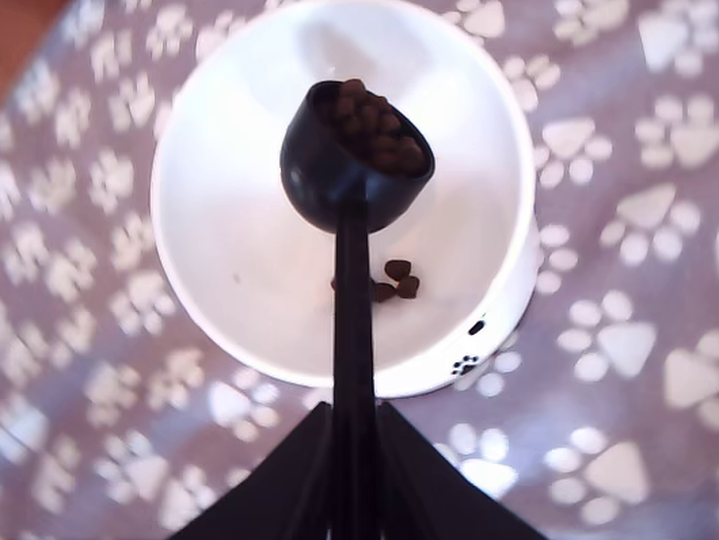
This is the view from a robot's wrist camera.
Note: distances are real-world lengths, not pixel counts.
How long would a straight line from the spot at pixel (208, 128) to the spot at pixel (219, 529) be? Answer: 6.9 in or so.
Range to the spot at pixel (113, 67)? Answer: It's roughly 14.8 in from the lens.
Depth of the spot at pixel (402, 441) from the viewer? Answer: Looks like 4.3 in.
what depth is the spot at pixel (219, 529) at Answer: Roughly 3.1 in from the viewpoint.
From where this photo was taken, how far away is the spot at pixel (167, 266)? Answer: That's 8.5 in.
hey which is further back, the spot at pixel (40, 396) or the spot at pixel (337, 310) Answer: The spot at pixel (40, 396) is the farther one.
From where this photo was taken, how far away is the spot at pixel (208, 128)? Answer: Somewhere near 8.9 in.
If you measured straight from the spot at pixel (40, 396) to the spot at pixel (113, 67) with a ruler, what would you get? Answer: Straight line: 7.8 in.
